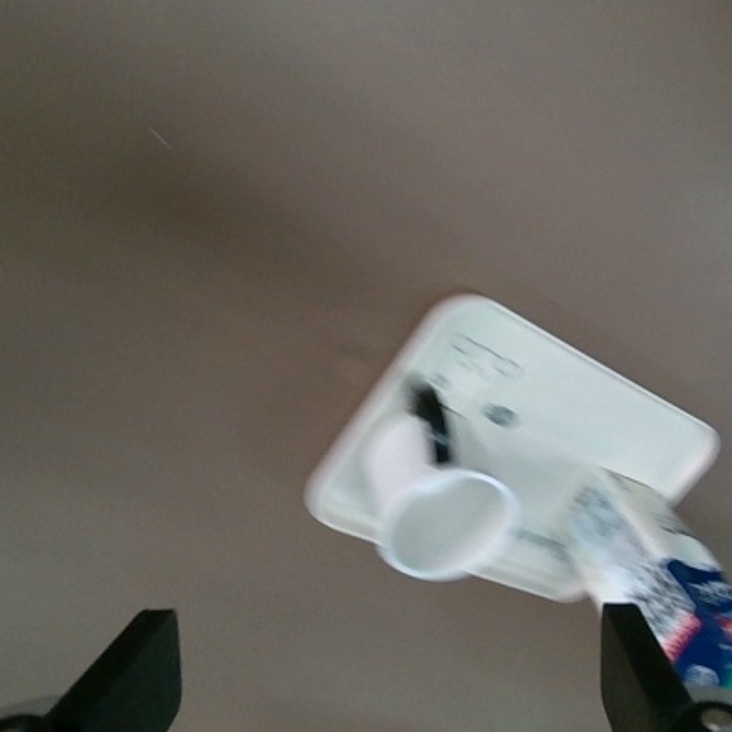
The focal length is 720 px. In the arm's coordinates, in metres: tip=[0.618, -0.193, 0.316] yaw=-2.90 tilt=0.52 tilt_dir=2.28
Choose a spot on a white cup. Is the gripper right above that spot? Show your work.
White cup: pixel (448, 542)
Spot straight below the gripper: (285, 189)
Gap right in the picture ~ 0.075 m
Gap up in the picture ~ -0.235 m
Picture right, in the arm's axes = (cos(yaw), sin(yaw)) = (cos(-2.90), sin(-2.90)) = (-0.971, -0.239)
Picture up, in the arm's axes = (-sin(yaw), cos(yaw)) = (0.239, -0.971)
Move = gap right * picture right + gap up * picture up = 0.075 * (-0.971, -0.239) + (-0.235) * (0.239, -0.971) = (-0.129, 0.210) m
Goal = tip + move = (0.618, -0.193) + (-0.129, 0.210) = (0.489, 0.017) m
Distance to move = sqrt((-0.129)**2 + 0.210**2) = 0.246 m
Lined up (within 0.02 m)? 0.246 >= 0.02, so no
